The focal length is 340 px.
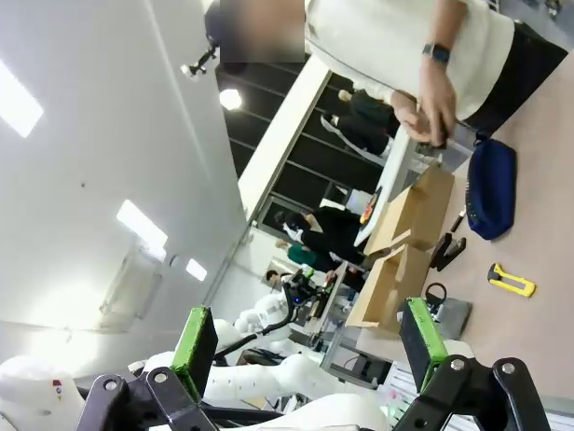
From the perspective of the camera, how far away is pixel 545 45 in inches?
23.73

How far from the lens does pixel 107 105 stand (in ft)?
7.049

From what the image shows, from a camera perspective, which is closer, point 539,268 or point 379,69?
point 539,268

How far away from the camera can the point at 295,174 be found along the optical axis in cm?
469.0

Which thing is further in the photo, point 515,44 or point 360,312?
point 360,312

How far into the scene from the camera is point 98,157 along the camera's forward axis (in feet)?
7.516

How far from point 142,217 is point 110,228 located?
47.4cm

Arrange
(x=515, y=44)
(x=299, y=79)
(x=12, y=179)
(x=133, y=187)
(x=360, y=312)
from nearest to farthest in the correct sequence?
1. (x=515, y=44)
2. (x=360, y=312)
3. (x=12, y=179)
4. (x=133, y=187)
5. (x=299, y=79)

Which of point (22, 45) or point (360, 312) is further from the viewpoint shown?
point (22, 45)

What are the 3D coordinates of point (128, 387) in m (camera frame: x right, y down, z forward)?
(-0.050, 0.054, 0.089)

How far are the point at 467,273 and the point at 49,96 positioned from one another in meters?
2.206

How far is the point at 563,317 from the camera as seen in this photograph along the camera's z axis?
0.295 meters

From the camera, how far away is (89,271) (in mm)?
2679

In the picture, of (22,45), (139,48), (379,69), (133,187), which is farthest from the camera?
(133,187)

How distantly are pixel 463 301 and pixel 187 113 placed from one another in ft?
10.571

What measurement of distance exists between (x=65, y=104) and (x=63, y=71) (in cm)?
22.3

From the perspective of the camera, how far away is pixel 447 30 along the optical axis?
0.627 metres

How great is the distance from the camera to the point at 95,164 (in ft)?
7.538

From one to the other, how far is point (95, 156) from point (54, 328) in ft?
5.085

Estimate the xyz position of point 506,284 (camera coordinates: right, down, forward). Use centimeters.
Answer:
(33.1, 10.1, 43.2)

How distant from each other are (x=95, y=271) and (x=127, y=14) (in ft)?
7.208

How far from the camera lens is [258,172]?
15.585 feet

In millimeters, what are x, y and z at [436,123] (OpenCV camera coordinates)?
(307, -190, 639)
